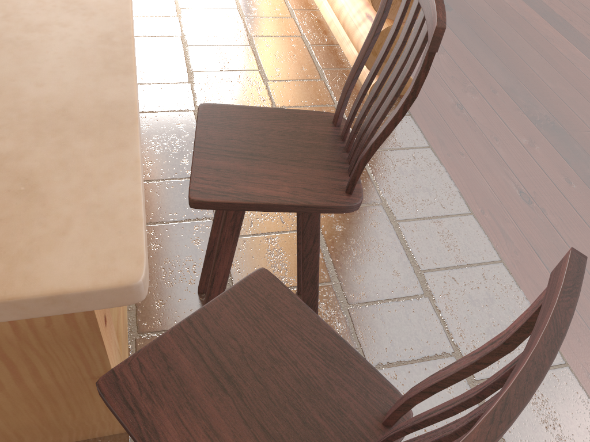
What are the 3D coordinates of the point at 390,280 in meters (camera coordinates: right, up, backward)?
(0.41, -0.25, -2.18)

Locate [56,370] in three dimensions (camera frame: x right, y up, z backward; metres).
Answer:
(-0.59, -0.37, -1.27)

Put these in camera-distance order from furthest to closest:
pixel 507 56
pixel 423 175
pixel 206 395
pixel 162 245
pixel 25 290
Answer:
1. pixel 507 56
2. pixel 423 175
3. pixel 162 245
4. pixel 206 395
5. pixel 25 290

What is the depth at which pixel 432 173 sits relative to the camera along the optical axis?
106 inches

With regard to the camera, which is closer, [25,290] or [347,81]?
[25,290]

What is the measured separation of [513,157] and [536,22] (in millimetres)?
1976

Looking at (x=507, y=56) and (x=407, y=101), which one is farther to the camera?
(x=507, y=56)

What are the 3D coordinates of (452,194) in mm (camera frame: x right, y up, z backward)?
(801, 137, -2608)

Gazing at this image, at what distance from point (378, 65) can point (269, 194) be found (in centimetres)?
41

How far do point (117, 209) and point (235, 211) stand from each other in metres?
0.73

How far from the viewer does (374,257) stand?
226cm

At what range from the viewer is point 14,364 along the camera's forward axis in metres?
1.20

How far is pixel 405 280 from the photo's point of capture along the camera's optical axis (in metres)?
2.19

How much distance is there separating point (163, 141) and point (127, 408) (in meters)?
1.95

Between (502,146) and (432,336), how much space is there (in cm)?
144

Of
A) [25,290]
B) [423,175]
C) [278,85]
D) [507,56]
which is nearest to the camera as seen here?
[25,290]

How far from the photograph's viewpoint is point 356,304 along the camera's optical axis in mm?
2073

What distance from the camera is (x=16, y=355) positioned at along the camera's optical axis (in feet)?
3.86

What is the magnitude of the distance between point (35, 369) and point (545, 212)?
2379mm

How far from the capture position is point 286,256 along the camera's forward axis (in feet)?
7.21

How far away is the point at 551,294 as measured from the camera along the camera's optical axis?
0.54 meters

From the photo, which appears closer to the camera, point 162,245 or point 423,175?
point 162,245

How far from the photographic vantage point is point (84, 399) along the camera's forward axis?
55.3 inches
